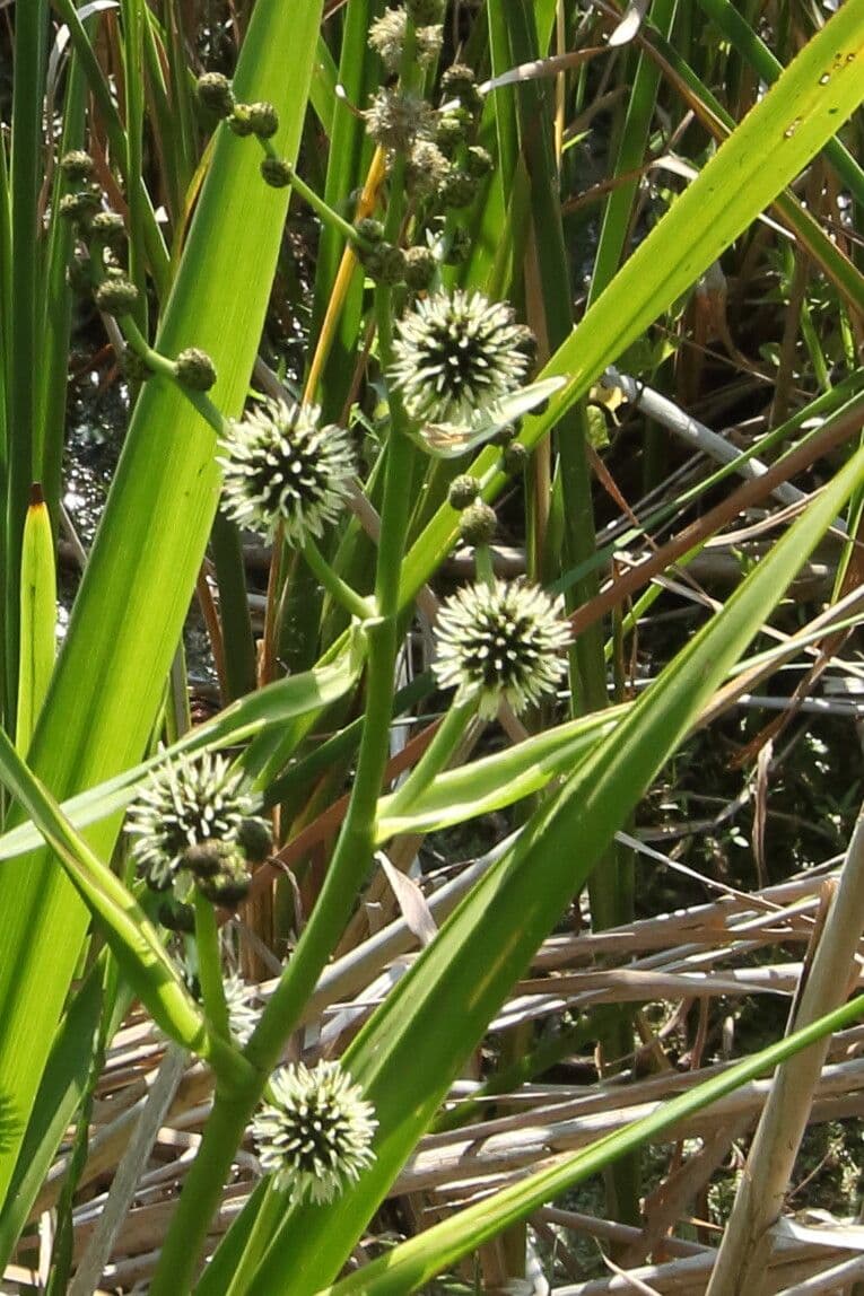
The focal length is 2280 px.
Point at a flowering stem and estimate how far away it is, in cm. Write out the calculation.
Pixel: (210, 965)
Edge pixels: (197, 886), (226, 1039)
Span in pixels = sqrt((226 - 197)^2 + (1039 - 886)^2) = 156 px
Actual span ≈ 2.4 cm
Depth = focal length * actual span / span in pixels = 2280 * 2.4 / 156 = 35.1 cm
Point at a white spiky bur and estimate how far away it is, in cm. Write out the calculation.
Pixel: (286, 471)
Edge pixels: (252, 410), (320, 535)
Span in pixels = sqrt((320 - 252)^2 + (535 - 410)^2) = 142 px
Actual span ≈ 2.2 cm
Depth = focal length * actual span / span in pixels = 2280 * 2.2 / 142 = 35.3 cm
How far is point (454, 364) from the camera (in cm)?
35.0
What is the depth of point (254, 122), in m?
0.35
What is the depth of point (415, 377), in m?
0.35
